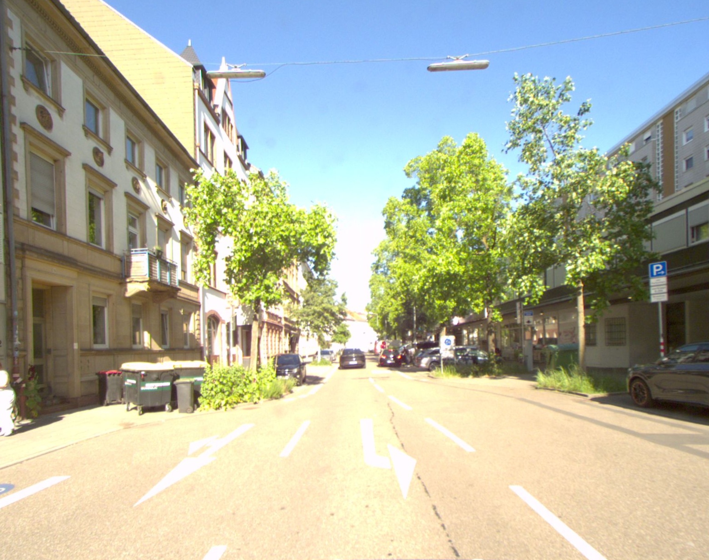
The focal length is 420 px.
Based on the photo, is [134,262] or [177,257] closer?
[134,262]

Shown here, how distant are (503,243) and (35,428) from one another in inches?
680

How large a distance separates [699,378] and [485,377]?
12305 mm

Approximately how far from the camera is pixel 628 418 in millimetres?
9209

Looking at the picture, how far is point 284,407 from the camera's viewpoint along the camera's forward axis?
12.1m

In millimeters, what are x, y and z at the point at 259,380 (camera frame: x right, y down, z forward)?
(-3250, 3435, 13703)

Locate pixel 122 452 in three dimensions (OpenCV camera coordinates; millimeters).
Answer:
(-4251, 3124, 7034)

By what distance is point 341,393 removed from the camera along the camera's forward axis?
15478mm

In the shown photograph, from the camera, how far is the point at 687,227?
58.4 ft

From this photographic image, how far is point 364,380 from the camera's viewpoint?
20449 millimetres

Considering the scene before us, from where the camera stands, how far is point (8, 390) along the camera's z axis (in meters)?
8.05

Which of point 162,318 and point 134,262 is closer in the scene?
point 134,262

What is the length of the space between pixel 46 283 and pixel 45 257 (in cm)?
66

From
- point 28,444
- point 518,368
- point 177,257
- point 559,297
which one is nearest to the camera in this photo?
point 28,444

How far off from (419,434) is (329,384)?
40.1 feet

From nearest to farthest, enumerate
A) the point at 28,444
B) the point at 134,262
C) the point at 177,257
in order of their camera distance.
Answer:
the point at 28,444, the point at 134,262, the point at 177,257

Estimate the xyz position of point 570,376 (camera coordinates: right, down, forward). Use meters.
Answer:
(7.46, 3.41, 14.49)

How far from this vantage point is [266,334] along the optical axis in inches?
1424

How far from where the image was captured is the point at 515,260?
18.7 metres

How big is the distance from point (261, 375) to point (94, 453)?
7.23m

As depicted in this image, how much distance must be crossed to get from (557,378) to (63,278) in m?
15.7

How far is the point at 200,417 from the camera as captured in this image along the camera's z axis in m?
10.7
